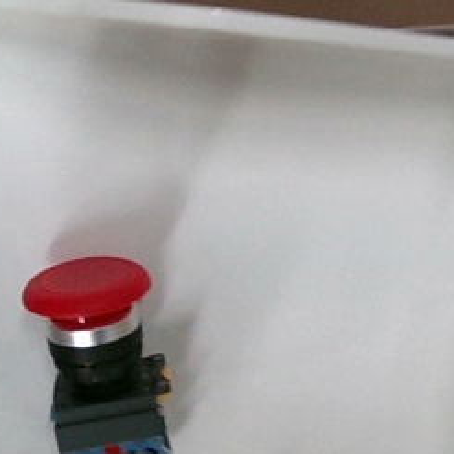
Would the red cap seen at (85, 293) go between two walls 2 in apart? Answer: yes
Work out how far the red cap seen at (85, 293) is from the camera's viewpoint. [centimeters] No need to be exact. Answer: about 20 cm
